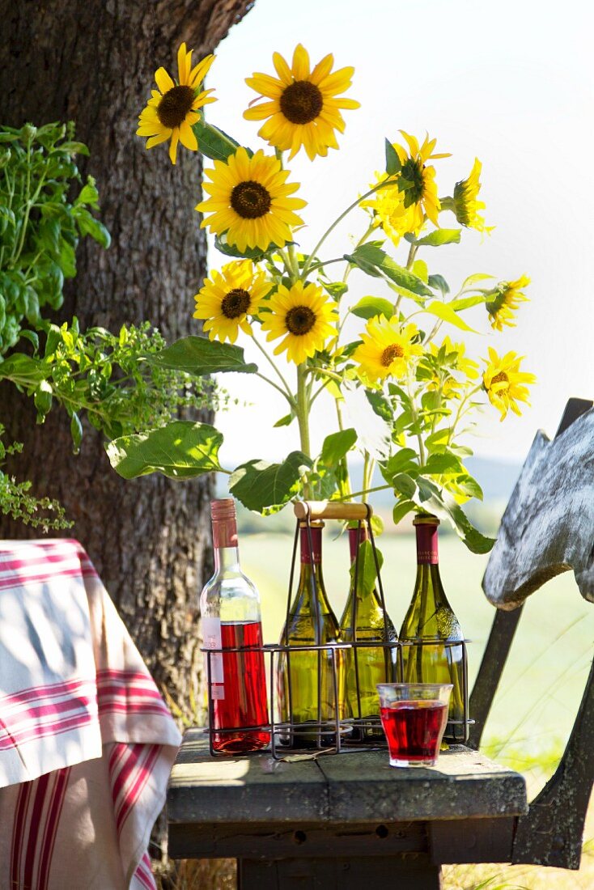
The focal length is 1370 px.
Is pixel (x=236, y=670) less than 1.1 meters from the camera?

no

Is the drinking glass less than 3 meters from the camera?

yes

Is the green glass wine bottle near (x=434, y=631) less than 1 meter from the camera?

no

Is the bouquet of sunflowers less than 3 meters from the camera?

yes

